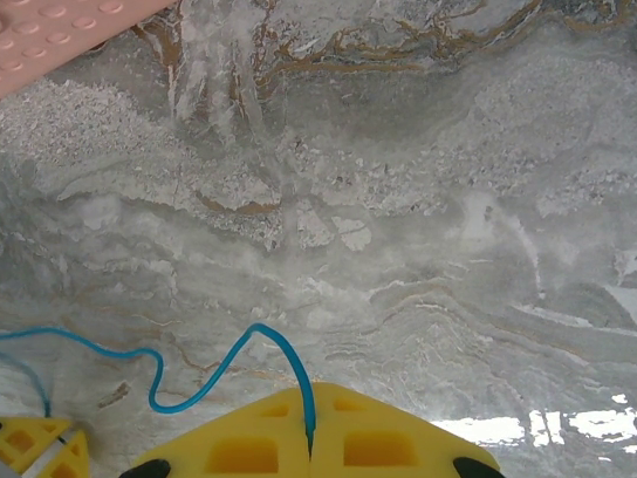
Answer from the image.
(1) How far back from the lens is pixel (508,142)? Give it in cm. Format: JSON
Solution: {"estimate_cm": 16.2}
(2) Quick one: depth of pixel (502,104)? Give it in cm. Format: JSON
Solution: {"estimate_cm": 16.1}
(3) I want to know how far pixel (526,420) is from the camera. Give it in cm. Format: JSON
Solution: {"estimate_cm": 16.9}
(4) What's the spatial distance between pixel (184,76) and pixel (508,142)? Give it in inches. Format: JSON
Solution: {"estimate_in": 5.3}
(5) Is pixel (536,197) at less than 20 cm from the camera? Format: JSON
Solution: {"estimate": true}
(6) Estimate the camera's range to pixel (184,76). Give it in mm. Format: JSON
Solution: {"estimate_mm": 197}
